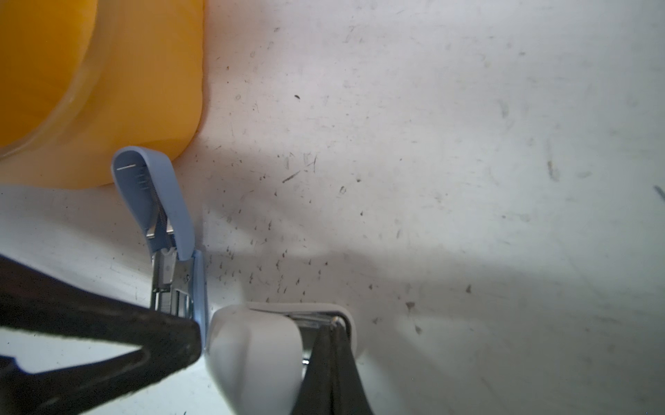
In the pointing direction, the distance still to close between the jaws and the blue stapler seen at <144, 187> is 57 mm.
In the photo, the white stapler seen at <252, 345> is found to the left of the gripper.
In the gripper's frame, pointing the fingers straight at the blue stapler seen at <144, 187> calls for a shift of 101 mm left and 38 mm up.
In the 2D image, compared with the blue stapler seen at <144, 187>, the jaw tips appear lower.
